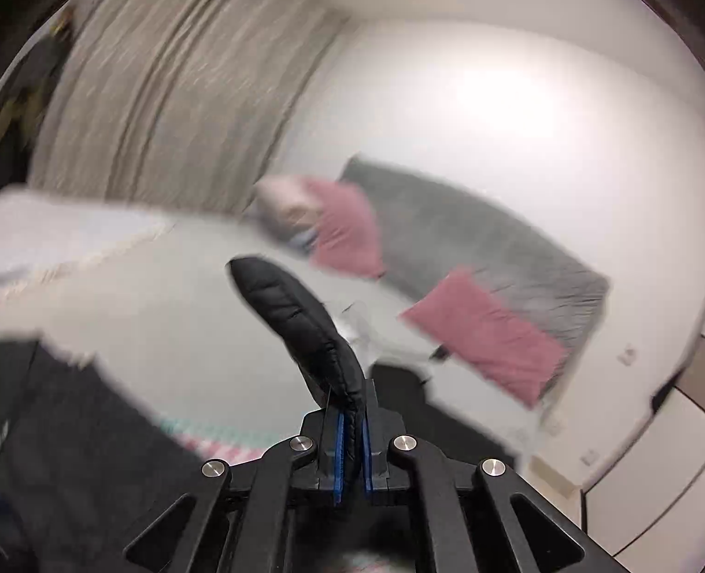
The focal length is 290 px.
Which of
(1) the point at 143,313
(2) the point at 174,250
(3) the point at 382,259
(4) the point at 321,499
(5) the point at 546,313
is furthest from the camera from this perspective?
(3) the point at 382,259

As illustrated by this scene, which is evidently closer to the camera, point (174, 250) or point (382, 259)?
point (174, 250)

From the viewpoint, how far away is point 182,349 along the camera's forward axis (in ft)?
1.410

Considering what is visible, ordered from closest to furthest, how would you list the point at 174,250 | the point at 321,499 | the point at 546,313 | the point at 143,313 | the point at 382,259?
the point at 321,499 < the point at 143,313 < the point at 174,250 < the point at 546,313 < the point at 382,259

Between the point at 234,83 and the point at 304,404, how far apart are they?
241.2cm

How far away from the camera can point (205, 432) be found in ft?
0.977

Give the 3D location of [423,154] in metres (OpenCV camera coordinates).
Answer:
(0.447, -0.850, 1.643)

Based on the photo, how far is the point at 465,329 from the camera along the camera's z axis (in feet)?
3.633

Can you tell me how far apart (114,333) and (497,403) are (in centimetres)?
104.5

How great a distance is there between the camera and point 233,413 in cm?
35.8

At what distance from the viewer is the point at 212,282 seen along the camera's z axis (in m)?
0.714

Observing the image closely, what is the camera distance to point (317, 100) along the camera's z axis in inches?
85.80

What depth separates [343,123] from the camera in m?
2.002

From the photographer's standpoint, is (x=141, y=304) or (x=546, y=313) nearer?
(x=141, y=304)

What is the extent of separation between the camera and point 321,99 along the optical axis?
84.67 inches

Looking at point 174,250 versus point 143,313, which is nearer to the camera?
point 143,313

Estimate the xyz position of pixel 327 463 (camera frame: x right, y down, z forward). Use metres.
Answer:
(-0.007, 0.048, 0.066)

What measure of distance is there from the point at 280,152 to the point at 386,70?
47.05 inches

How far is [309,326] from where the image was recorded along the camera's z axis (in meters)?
0.099

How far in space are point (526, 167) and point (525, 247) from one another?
504 mm

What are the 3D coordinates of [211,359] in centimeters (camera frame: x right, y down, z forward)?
(-25.0, 12.4, 44.8)

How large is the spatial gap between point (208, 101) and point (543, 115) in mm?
2345

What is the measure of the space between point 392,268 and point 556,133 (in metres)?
1.364
